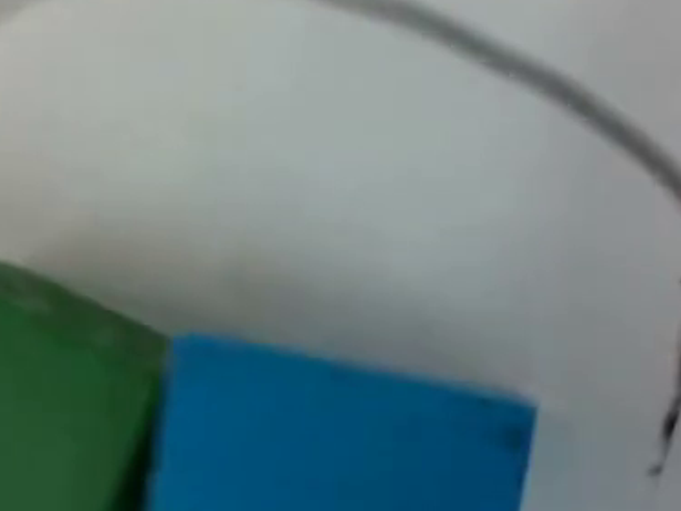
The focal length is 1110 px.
does pixel [634, 488] exceed 10 cm in distance from the camera
Answer:
Yep
how far away is pixel [377, 303] from the camera in this shot
Give it in centimetres.
Answer:
20.0 cm
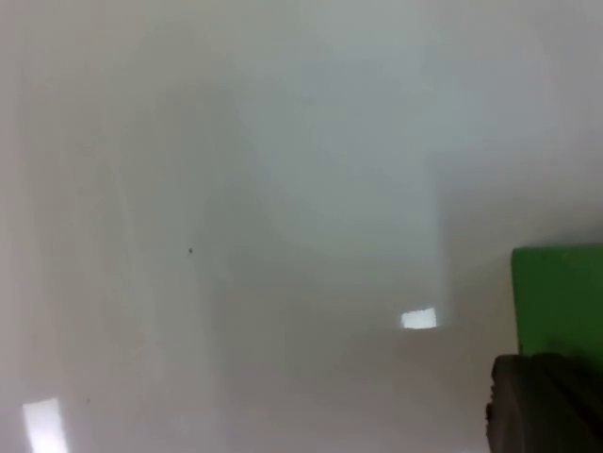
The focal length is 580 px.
does pixel [501, 323] exceed 10 cm in distance from the camera
Answer:
Yep
how far away is pixel [360, 93] from the camera in this shot
Give it in centimetres.
Answer:
14.3 cm
